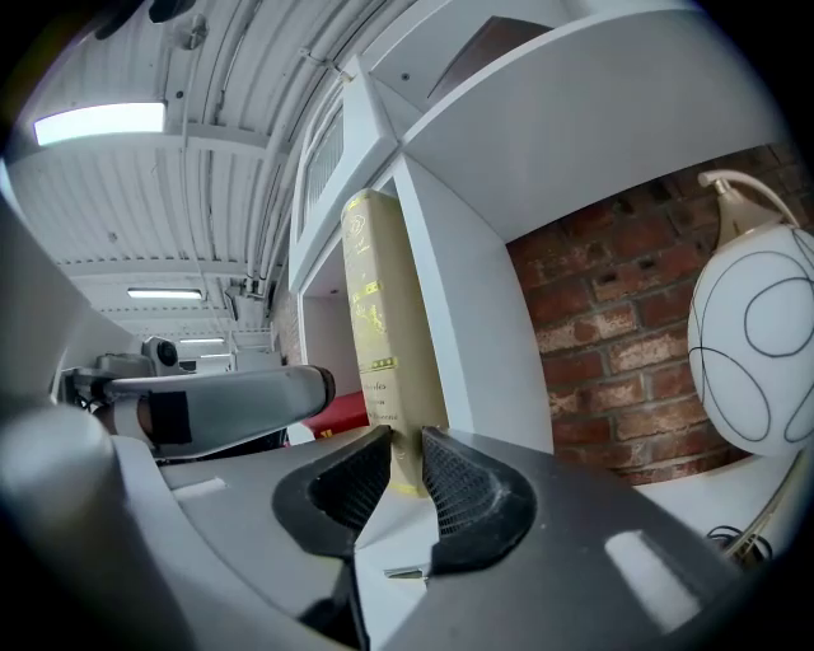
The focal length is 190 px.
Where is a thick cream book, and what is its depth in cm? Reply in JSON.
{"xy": [388, 317], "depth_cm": 10.4}
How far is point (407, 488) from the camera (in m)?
0.089
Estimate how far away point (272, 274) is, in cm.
230.3
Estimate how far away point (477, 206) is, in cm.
20.1
